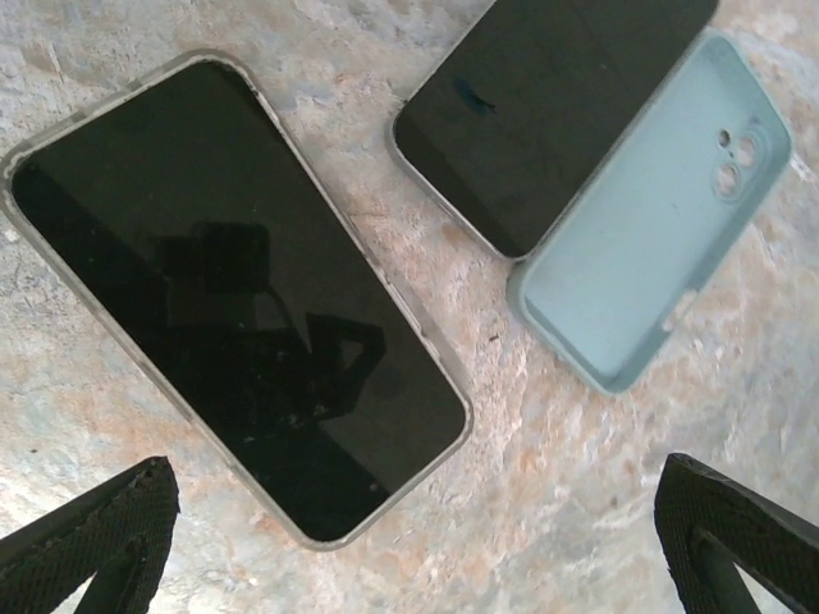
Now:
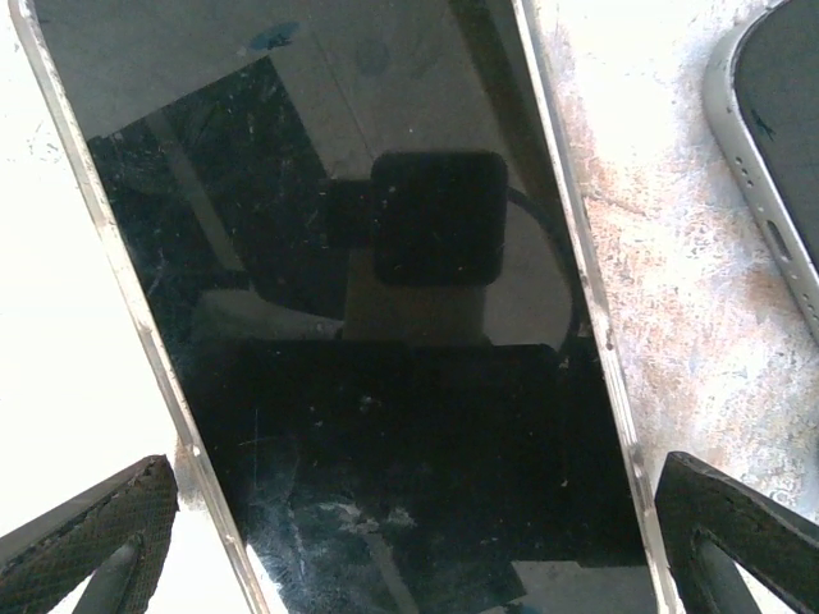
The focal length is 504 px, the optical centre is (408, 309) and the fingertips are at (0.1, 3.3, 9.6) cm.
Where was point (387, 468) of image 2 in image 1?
[304, 387]
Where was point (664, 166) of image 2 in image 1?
[383, 189]
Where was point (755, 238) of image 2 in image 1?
[439, 210]
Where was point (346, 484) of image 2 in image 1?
[285, 404]
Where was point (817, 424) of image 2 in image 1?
[501, 290]
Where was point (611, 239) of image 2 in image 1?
[371, 232]
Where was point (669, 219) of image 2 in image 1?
[395, 213]
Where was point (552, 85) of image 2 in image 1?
[314, 166]
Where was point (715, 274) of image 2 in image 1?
[427, 233]
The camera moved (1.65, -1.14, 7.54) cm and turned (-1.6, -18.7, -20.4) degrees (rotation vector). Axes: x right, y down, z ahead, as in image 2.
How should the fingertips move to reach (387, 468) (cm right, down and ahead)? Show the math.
Same point in image 1: (304, 387)
Lens distortion: small
Without the rotation = (304, 387) rotated by (1.6, 18.7, 20.4) degrees = (449, 360)
Parallax in y = 360 - 468 = -108 px
Pixels from centre = 360 - 309 = 51 px
Depth = (focal length * move down - pixels from centre * move ahead) / parallax = (504 * (-1.14) - 51 * 7.54) / (-108) = (-574.56 - 384.54) / (-108) = -959.1 / (-108) = 8.9 cm
Right of the camera = (x - centre x) * depth / focal length = (387 - 408) * 8.9 / 504 = -0.4 cm
Down from the camera = (y - centre y) * depth / focal length = (468 - 309) * 8.9 / 504 = 2.8 cm
Offset = (right, down, depth) - fingertips = (-0.4, 2.8, 8.9) - (0.1, 3.3, 9.6) = (-0.5, -0.5, -0.7) cm
Would closing now pinch that exact spot? yes
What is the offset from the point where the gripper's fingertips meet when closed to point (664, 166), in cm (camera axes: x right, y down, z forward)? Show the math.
Same point in image 1: (383, 189)
Lens distortion: small
Without the rotation = (383, 189) rotated by (1.6, 18.7, 20.4) degrees = (598, 197)
Parallax in x = 598 - 664 = -66 px
Pixels from centre = 598 - 408 = 190 px
Depth = (focal length * move right - pixels from centre * move ahead) / parallax = (504 * 1.65 - 190 * 7.54) / (-66) = (831.6 - 1432.6) / (-66) = -601 / (-66) = 9.1 cm
Right of the camera = (x - centre x) * depth / focal length = (664 - 408) * 9.1 / 504 = 4.6 cm
Down from the camera = (y - centre y) * depth / focal length = (166 - 309) * 9.1 / 504 = -2.6 cm
Offset = (right, down, depth) - fingertips = (4.6, -2.6, 9.1) - (0.1, 3.3, 9.6) = (4.5, -5.9, -0.5) cm
Would closing now pinch that exact spot? no
